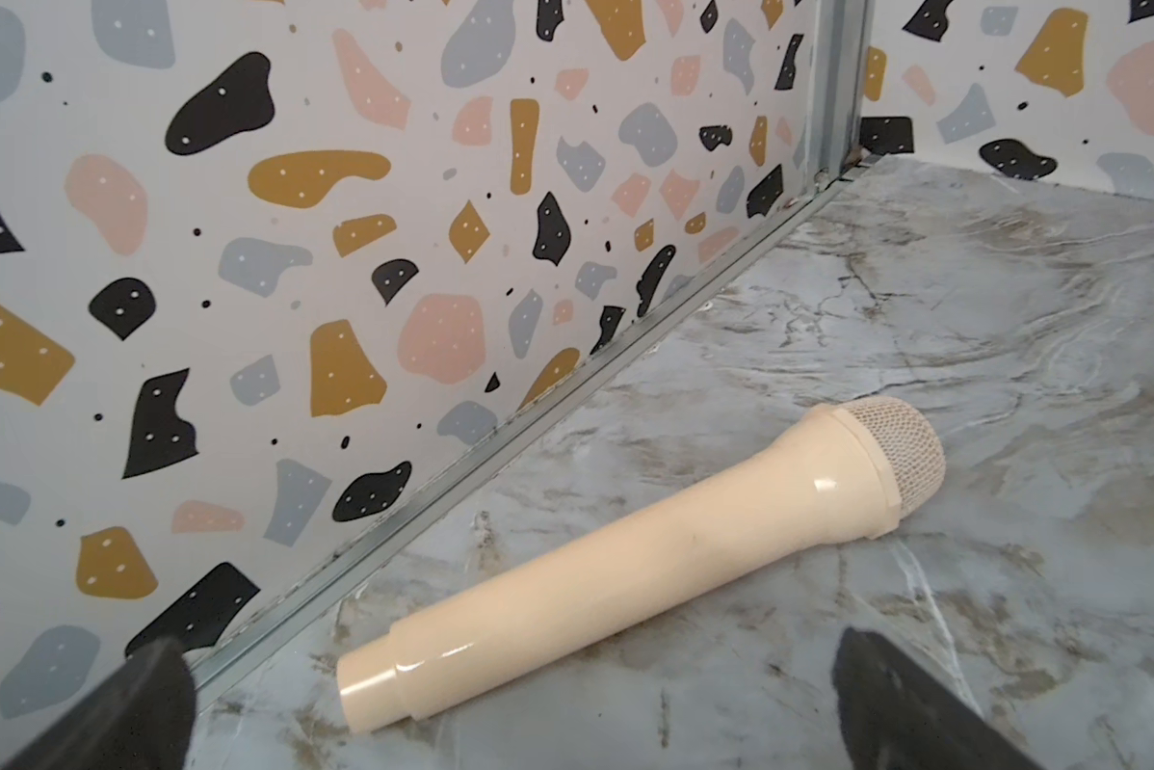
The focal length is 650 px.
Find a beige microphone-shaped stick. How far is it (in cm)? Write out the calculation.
Position in the image: (644, 566)
Edge pixels: (337, 675), (937, 435)
Apparent size = √((937 - 337)² + (675 - 435)²) = 646 px
Real size ≈ 22.8 cm
Depth = focal length · real size / apparent size = 650 · 22.8 / 646 = 22.9 cm
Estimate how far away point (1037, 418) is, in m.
0.292
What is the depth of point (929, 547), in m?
0.249
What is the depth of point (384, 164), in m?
0.311
